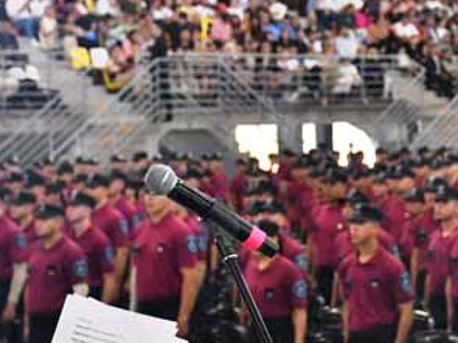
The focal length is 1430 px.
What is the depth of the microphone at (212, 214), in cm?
319.5
